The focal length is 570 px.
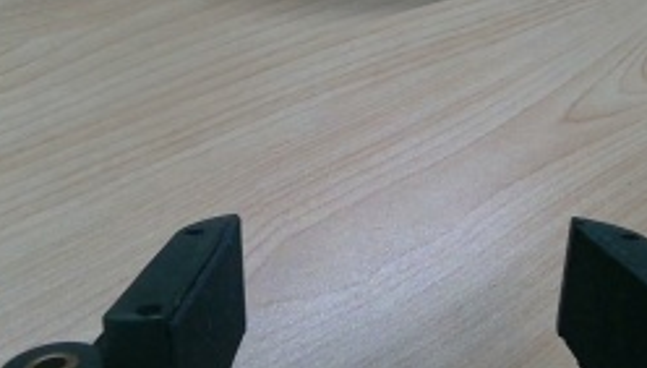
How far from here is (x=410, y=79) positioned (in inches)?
7.96

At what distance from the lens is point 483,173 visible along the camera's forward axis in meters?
0.173

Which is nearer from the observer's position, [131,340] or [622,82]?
[131,340]

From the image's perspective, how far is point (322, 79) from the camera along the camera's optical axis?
0.199 m

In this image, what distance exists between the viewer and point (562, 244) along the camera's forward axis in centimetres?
15.6

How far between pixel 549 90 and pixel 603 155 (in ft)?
0.111

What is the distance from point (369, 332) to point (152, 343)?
0.251 feet

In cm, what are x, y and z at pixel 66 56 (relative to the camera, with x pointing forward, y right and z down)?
(20.0, -8.7, -4.3)

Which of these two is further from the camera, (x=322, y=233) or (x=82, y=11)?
(x=82, y=11)

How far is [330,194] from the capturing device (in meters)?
0.165

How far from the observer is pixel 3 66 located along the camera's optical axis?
0.195 metres

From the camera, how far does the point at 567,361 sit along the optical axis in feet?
0.435

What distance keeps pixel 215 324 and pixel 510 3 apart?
20.6cm

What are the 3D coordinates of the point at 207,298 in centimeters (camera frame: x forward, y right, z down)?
(8.1, -1.6, 1.6)

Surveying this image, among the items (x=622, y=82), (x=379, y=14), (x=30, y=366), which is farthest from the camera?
(x=379, y=14)

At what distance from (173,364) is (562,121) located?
16.4 centimetres

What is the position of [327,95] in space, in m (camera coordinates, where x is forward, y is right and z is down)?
(0.194, 0.002, -0.030)

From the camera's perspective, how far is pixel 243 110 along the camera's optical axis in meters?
0.187

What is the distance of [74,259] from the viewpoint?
5.75 inches

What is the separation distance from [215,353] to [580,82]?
17.7 cm

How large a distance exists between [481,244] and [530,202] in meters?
0.024

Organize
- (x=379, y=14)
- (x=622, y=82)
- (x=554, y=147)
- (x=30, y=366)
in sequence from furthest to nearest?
1. (x=379, y=14)
2. (x=622, y=82)
3. (x=554, y=147)
4. (x=30, y=366)

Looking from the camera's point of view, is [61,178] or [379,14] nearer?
[61,178]
